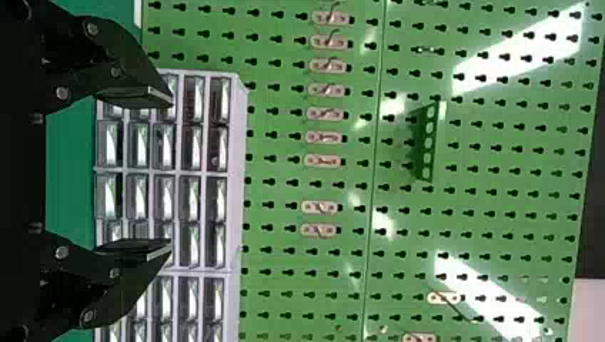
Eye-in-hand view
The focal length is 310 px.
[request] how far the surface at (157, 148) from the surface at (440, 294)
No need to be exact.
[reply] about 74 centimeters
[request] Is the surface at (157, 148) or is the surface at (582, 180) the farther one from the camera?
[reply] the surface at (582, 180)
[request] Need to know the nearer one: the surface at (106, 190) or the surface at (281, 288).
[reply] the surface at (106, 190)
[request] How far is the surface at (106, 190) away from the surface at (303, 282)? No need to be exact.
[reply] about 48 centimeters
[request] From where this photo was taken, how far away is the surface at (303, 282)? No need to be exact.
[reply] about 76 centimeters
[request] Guess how far the surface at (244, 295) is from the lens. No need to be exact.
[reply] about 77 centimeters
[request] Any idea how far the surface at (582, 180) is from the surface at (244, 295)? No need to be exact.
[reply] about 91 centimeters
